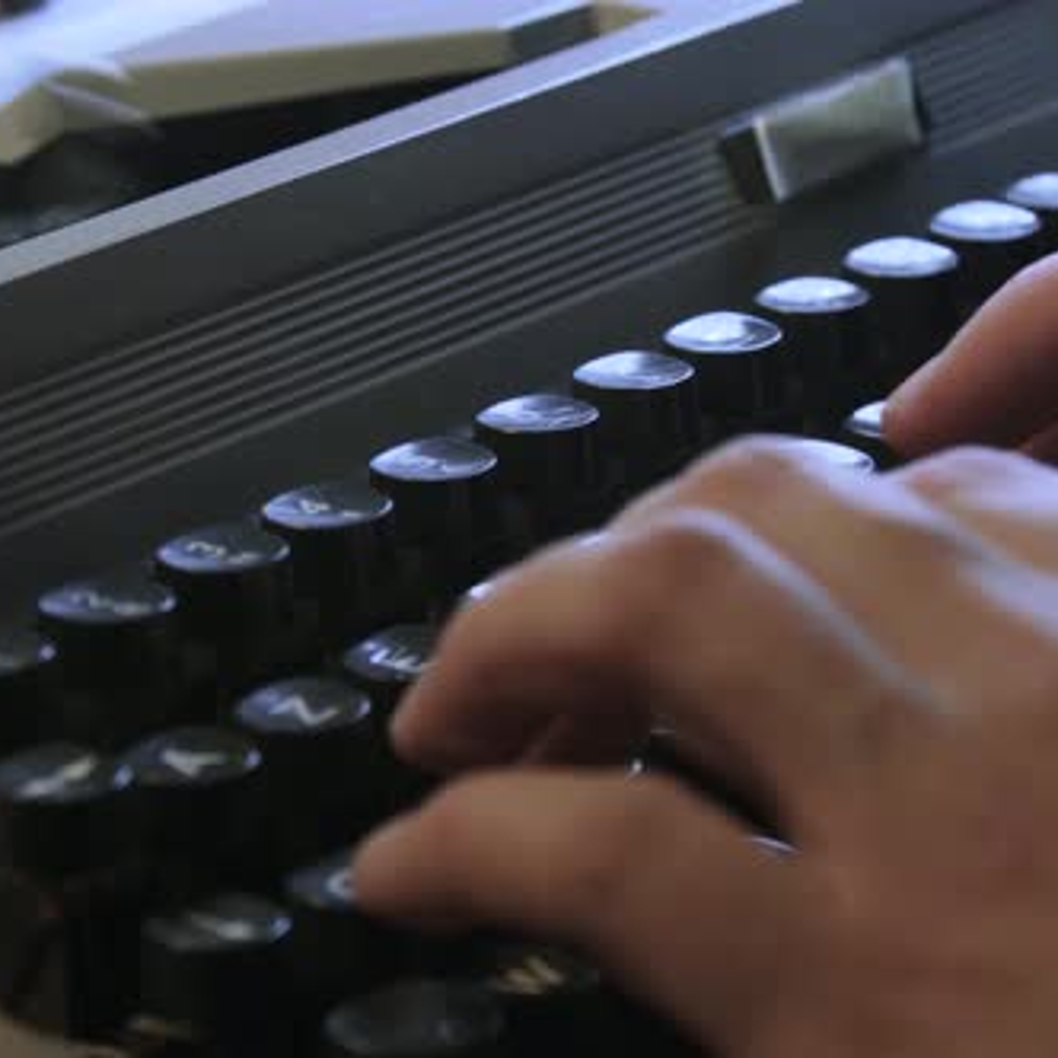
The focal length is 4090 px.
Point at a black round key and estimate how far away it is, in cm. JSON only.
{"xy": [46, 893], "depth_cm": 38.8}
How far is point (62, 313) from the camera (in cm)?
44.4
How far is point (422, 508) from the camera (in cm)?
44.0
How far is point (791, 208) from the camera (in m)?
0.523
